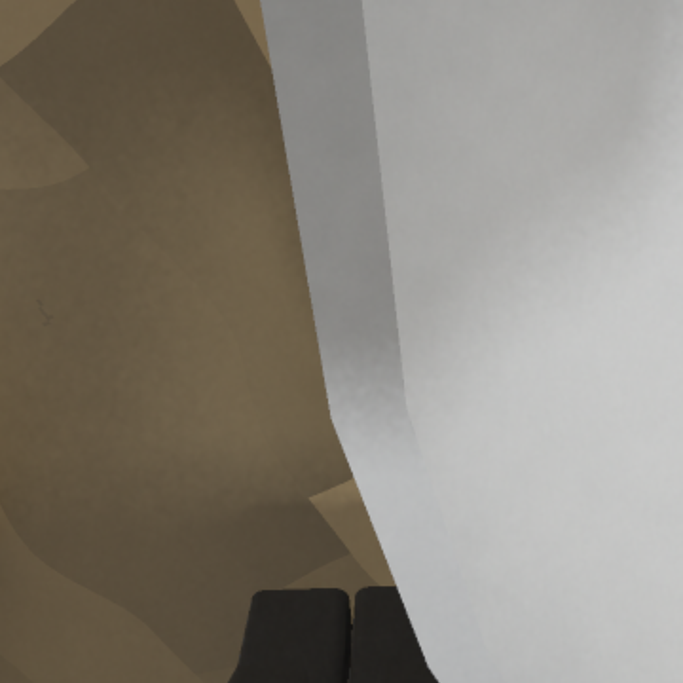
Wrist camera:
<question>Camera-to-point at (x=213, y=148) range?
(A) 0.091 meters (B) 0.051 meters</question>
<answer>A</answer>
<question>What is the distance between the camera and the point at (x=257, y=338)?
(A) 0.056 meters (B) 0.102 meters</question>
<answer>B</answer>
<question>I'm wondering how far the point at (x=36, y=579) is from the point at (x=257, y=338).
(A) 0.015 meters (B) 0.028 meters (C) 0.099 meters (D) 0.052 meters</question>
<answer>D</answer>
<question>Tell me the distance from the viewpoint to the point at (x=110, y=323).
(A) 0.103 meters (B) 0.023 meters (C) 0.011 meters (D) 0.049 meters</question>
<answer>A</answer>
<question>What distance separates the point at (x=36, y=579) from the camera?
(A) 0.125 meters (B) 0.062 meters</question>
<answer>A</answer>
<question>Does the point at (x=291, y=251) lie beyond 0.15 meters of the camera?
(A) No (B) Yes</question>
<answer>A</answer>
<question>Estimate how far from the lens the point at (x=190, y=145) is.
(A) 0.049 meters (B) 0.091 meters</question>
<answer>B</answer>
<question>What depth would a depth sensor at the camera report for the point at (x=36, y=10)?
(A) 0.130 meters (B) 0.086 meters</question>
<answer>B</answer>
